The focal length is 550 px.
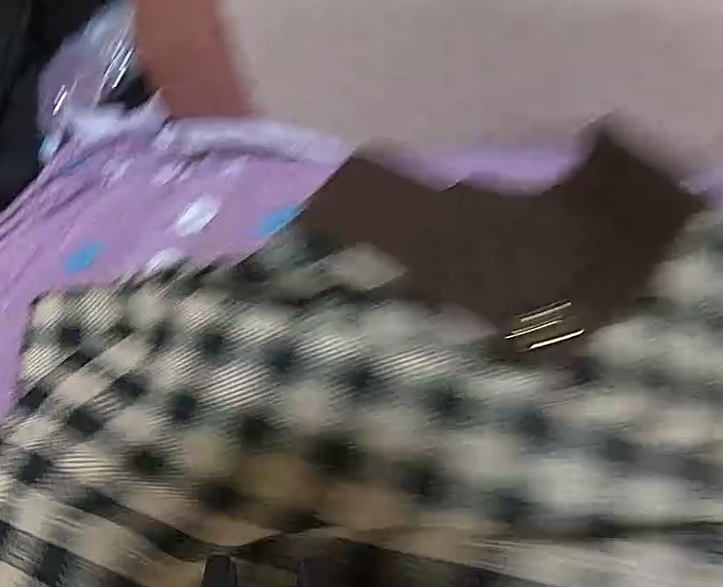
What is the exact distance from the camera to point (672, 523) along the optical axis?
143 mm

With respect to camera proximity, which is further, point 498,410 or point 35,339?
point 35,339

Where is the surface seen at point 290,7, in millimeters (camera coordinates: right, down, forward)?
(-36, -189, 325)

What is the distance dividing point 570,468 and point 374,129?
0.860 feet

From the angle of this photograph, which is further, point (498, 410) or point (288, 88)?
point (288, 88)

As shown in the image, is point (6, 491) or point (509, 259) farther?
point (509, 259)

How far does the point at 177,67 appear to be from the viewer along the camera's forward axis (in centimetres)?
37.6

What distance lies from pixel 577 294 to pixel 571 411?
4.9cm

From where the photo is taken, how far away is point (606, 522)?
14.7 centimetres

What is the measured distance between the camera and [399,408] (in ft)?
0.604

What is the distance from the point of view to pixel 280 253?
0.220 m

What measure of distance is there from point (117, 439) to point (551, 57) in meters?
0.312

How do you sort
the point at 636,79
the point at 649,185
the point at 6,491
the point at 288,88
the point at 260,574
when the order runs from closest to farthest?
the point at 260,574 < the point at 6,491 < the point at 649,185 < the point at 636,79 < the point at 288,88

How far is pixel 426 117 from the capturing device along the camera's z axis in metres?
0.346

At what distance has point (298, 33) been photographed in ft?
1.095

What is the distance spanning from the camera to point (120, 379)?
0.207m

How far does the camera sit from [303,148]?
14.72 inches

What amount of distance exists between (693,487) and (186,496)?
0.170 meters

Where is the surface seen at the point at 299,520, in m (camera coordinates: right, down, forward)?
(-0.018, 0.070, 0.161)

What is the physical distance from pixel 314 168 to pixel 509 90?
0.439 feet

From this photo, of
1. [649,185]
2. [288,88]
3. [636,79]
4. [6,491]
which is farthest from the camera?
[288,88]

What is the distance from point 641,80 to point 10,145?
0.448 m

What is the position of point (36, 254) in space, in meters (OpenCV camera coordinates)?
(-0.212, -0.036, 0.325)
